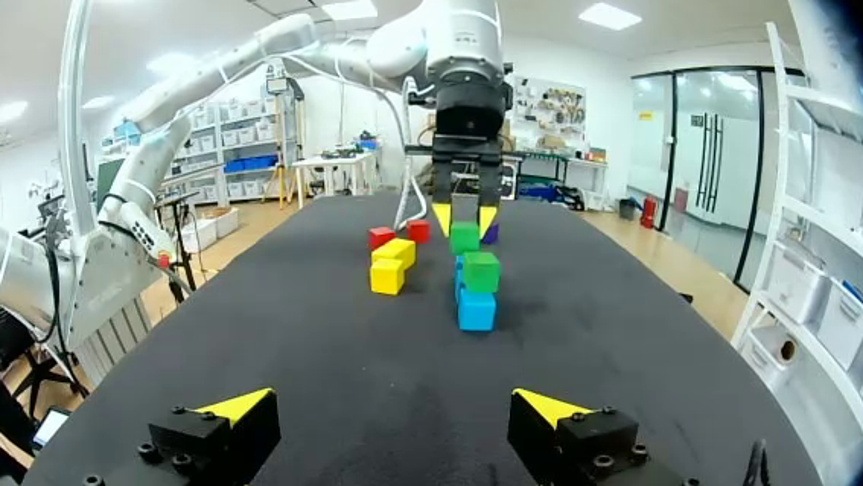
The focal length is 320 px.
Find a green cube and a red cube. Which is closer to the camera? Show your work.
Green cube: pixel (481, 268), depth ≈ 28.9 cm
Red cube: pixel (417, 227), depth ≈ 50.3 cm
Compare the depths: 28.9 < 50.3
Answer: green cube
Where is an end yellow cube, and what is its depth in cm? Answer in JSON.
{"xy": [387, 273], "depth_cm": 35.2}
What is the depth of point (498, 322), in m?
0.307
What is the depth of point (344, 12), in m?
2.852
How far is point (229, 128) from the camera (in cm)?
398.2
